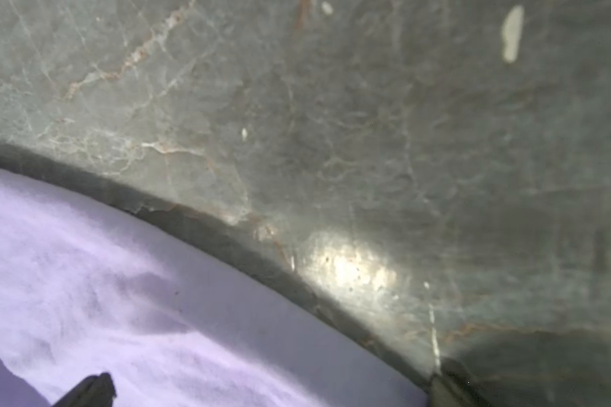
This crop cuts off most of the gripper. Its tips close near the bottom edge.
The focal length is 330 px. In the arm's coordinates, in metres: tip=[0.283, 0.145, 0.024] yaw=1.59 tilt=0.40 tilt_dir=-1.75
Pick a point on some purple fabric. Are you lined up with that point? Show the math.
Purple fabric: at (28, 291)
Spot straight below the gripper: (295, 343)
Error right in the picture ≈ -0.127 m
Error up in the picture ≈ -0.012 m, ignoring height (the point only appears above the landing spot because of the viewpoint)
Picture right, in the arm's axes = (cos(yaw), sin(yaw)) = (cos(1.59), sin(1.59)) = (-0.019, 1.000)
Picture up, in the arm's axes = (-sin(yaw), cos(yaw)) = (-1.000, -0.019)
Move = error right × picture right + error up × picture up = -0.127 × (-0.019, 1.000) + (-0.012) × (-1.000, -0.019) = (0.014, -0.127) m
Target = tip + move = (0.283, 0.145) + (0.014, -0.127) = (0.297, 0.018) m
Length of the move = √(0.014² + (-0.127)²) = 0.128 m
Lined up (within 0.02 m)? 0.128 ≥ 0.02, so no
